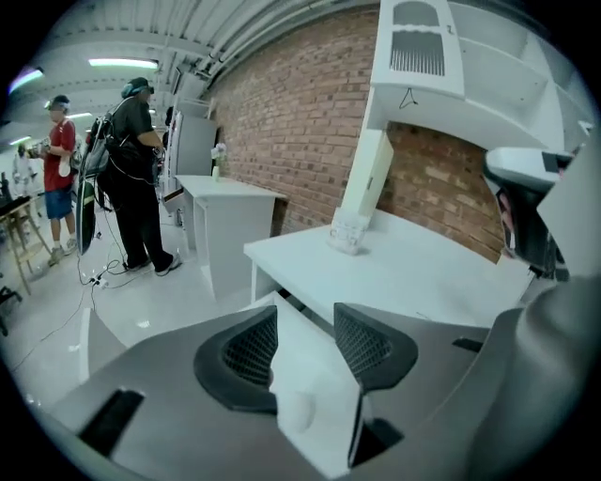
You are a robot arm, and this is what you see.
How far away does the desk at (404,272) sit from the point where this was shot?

256 millimetres.

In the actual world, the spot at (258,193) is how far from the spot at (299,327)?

843 millimetres.

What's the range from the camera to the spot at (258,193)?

882 millimetres.

